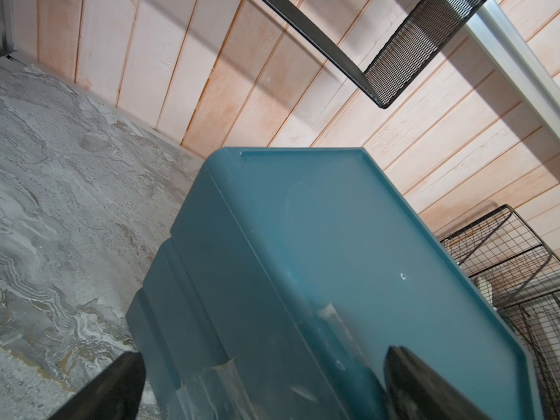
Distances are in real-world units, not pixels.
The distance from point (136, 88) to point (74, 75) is 9.9 centimetres.
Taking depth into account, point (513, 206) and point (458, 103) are 26.8 centimetres apart.
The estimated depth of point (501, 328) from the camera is 18.7 centimetres.
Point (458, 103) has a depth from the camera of 42.1 centimetres.
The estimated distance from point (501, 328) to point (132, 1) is 51.7 centimetres.
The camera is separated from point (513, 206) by 54.2 centimetres.
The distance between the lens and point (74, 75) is 39.5 centimetres.
